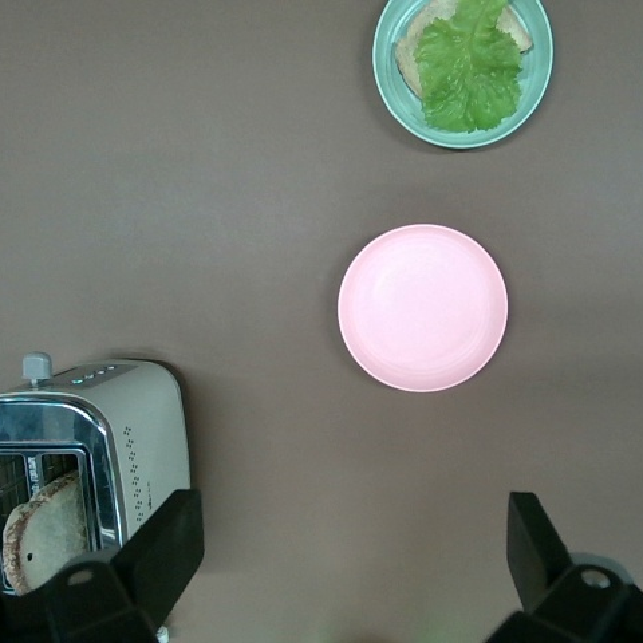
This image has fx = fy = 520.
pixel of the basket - No basket in view
pale pink plate position in the image - 422,306
